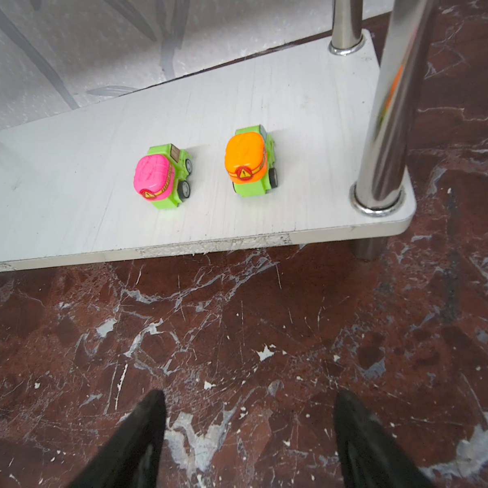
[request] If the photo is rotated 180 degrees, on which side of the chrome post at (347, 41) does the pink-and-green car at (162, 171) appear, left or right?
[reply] right
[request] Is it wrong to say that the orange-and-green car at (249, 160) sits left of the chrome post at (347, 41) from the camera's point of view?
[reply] no
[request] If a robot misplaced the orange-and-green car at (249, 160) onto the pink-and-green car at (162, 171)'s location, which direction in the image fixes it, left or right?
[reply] right
